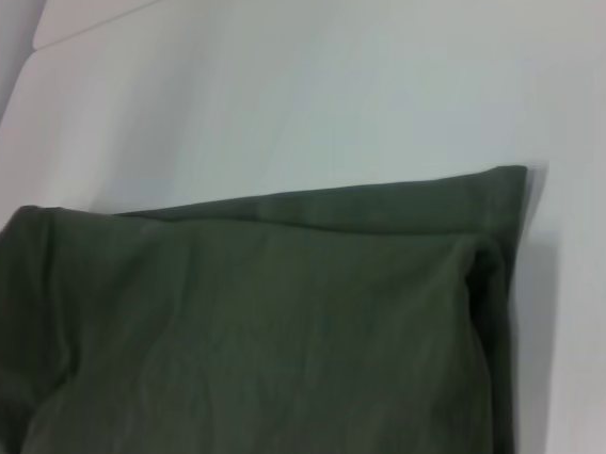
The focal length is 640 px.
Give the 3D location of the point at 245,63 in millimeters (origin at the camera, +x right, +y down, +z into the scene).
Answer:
(-43, -125, 495)

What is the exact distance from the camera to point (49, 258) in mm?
510

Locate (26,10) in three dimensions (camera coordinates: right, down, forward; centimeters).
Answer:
(-37.6, -29.5, 89.8)

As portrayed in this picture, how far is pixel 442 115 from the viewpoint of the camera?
34.6cm

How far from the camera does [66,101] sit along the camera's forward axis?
28.60 inches

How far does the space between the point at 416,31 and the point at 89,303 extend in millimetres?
305

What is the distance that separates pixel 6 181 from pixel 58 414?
1.328 feet

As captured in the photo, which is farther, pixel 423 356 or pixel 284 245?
pixel 284 245

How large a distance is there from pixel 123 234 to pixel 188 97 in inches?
5.00

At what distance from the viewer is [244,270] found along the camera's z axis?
1.346 feet

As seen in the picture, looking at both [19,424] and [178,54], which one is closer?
[19,424]

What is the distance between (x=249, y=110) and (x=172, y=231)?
0.342 ft

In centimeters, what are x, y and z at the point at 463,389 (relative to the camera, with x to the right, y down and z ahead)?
(7.0, 7.1, 28.3)

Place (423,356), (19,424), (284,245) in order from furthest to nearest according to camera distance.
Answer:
(19,424) > (284,245) > (423,356)

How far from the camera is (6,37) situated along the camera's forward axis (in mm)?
882

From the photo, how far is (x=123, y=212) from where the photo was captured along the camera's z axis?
55.1 cm

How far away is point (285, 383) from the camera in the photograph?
0.35m

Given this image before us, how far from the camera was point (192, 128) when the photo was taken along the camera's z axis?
0.52 m

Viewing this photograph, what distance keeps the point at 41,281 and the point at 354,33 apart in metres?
0.30

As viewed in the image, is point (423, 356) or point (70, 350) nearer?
point (423, 356)

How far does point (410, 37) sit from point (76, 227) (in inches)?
11.89

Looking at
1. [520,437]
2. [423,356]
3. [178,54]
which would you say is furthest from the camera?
[178,54]

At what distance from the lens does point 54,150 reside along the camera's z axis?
704 millimetres
